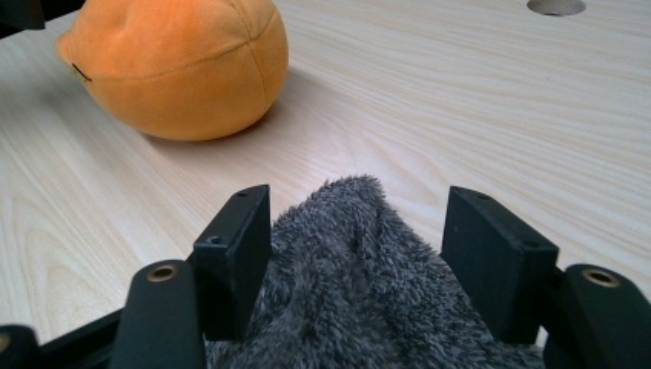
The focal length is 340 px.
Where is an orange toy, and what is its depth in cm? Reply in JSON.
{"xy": [180, 60], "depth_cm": 18.1}
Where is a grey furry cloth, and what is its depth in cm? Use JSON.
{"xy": [364, 306], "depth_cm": 10.6}
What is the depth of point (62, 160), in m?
0.252
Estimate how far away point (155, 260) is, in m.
0.181
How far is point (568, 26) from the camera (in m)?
0.291
